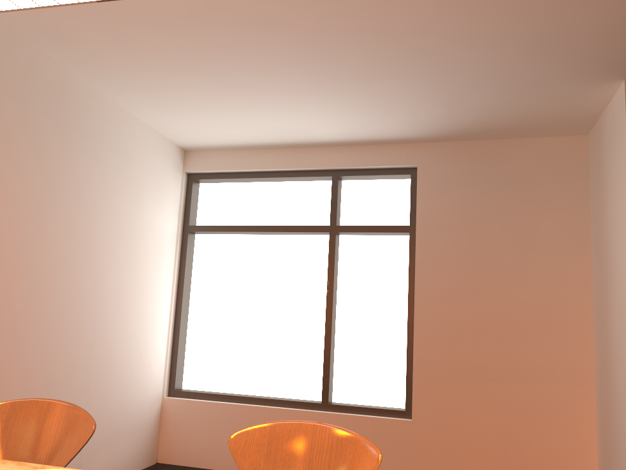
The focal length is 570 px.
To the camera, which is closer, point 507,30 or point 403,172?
point 507,30

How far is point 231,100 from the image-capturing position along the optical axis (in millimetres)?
4354

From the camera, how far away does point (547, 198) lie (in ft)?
15.4

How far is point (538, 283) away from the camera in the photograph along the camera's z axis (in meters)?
4.61

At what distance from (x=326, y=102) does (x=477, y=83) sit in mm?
1119

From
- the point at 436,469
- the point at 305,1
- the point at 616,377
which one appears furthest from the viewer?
the point at 436,469

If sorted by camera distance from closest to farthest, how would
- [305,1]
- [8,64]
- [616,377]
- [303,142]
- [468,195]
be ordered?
[305,1], [8,64], [616,377], [468,195], [303,142]

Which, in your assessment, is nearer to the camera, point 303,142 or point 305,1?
point 305,1

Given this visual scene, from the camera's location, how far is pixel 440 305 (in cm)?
480

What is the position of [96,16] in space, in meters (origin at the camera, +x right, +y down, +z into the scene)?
(-1.24, -1.25, 3.24)

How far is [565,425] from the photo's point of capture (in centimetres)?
438

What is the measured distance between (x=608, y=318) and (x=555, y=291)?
58 cm

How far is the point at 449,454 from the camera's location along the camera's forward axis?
180 inches

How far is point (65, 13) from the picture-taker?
3.22 m

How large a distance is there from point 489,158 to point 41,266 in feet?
11.9

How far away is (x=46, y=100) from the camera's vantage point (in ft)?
12.3

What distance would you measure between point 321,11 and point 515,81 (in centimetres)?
151

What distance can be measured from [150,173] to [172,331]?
1.55 metres

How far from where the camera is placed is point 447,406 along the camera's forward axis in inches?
183

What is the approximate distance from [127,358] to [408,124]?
9.99 ft

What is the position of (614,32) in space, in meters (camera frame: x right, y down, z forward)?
(1.67, -1.12, 3.13)

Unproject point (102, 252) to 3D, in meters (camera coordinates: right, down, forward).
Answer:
(-1.63, 0.13, 4.38)

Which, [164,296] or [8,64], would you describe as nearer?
[8,64]
